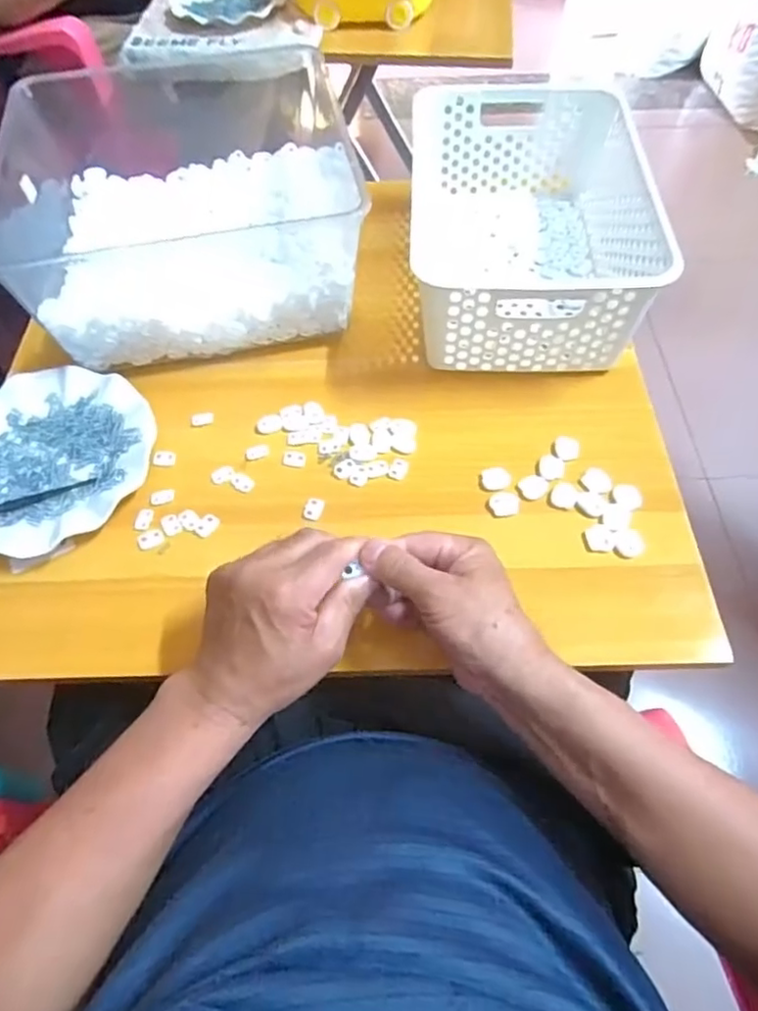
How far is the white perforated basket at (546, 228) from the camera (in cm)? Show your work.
Edges: (546, 84), (546, 373)
Real size ≈ 27.9 cm
Size in the image = 373 − 84 = 289 px
Focal length ≈ 610 px
Depth = focal length × real size / size in the image = 610 × 27.9 / 289 = 58.9 cm
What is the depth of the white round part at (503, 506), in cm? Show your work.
Edges: (486, 504), (520, 504)
Real size ≈ 2.7 cm
Size in the image = 520 − 486 = 34 px
Depth = focal length × real size / size in the image = 610 × 2.7 / 34 = 48.4 cm
